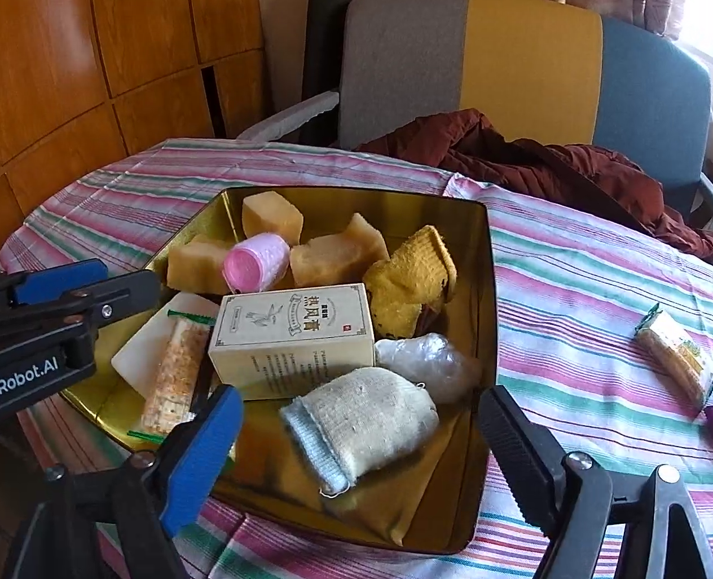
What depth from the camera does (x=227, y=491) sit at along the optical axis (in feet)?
0.591

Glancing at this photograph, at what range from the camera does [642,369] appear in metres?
0.217

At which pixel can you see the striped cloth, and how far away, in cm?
[588,258], 31.8 cm

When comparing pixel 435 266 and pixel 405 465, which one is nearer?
pixel 405 465

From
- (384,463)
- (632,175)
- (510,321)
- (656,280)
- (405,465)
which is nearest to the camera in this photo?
(384,463)

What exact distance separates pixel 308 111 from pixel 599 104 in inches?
31.41

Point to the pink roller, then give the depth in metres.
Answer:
(256, 261), 0.240 metres

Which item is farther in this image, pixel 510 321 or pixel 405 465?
pixel 510 321

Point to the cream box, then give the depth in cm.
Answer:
(293,337), 19.2 cm

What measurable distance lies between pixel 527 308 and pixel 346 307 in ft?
0.545

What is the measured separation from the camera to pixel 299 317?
0.672ft

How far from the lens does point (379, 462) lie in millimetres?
160

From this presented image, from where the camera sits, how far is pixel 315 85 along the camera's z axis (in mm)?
1052

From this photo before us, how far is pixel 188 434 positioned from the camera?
0.268 ft

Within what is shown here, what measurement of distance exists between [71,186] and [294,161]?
643 millimetres

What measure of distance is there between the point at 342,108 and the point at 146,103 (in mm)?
641

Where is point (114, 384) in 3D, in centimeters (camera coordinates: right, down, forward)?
(-20.1, 7.8, 23.0)

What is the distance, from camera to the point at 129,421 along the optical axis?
0.210m

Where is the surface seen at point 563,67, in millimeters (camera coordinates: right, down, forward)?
(533, -579, 642)

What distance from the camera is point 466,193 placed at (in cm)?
43.4

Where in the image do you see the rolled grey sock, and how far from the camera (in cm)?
[362,419], 16.2 cm
